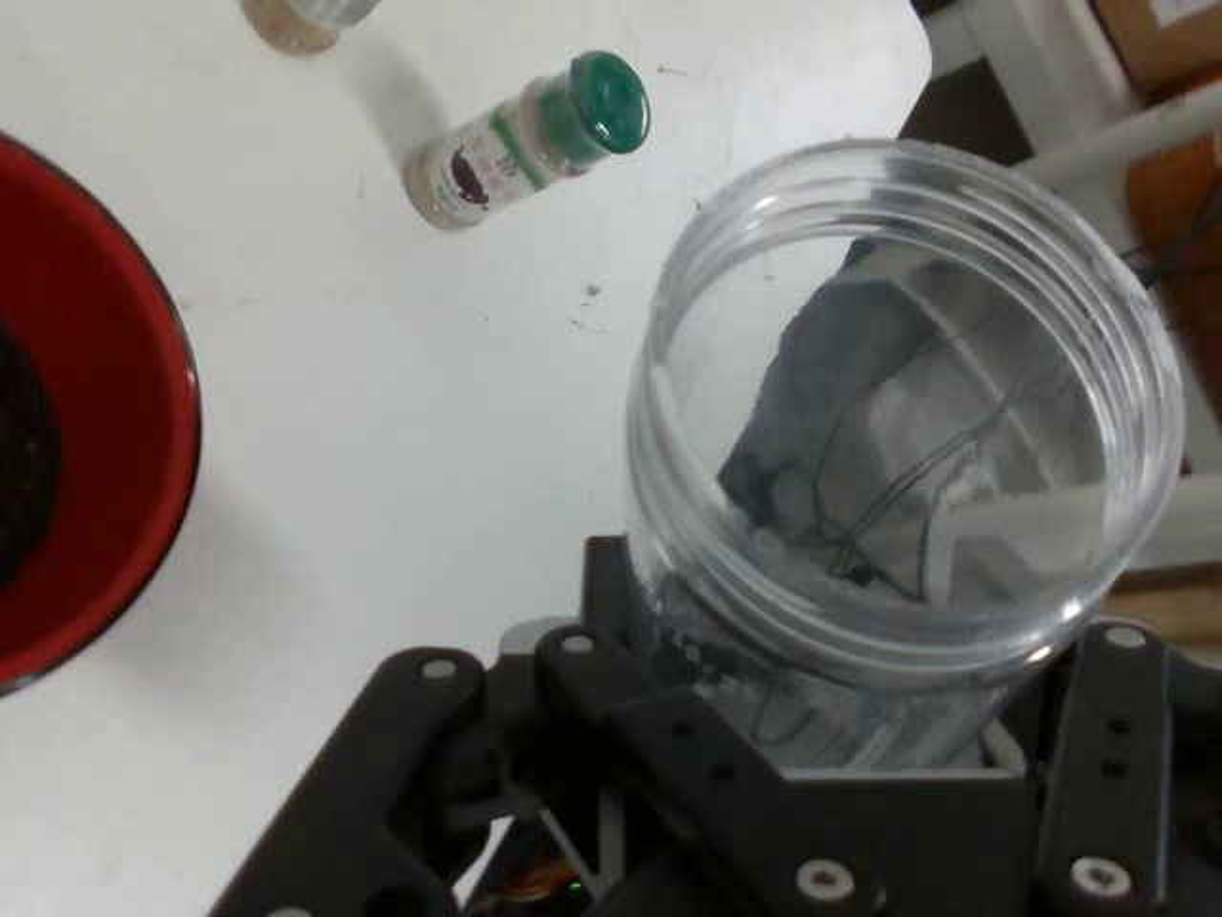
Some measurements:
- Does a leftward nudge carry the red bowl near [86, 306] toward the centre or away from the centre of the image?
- Away from the centre.
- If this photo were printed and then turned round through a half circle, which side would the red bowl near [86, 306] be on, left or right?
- Right.
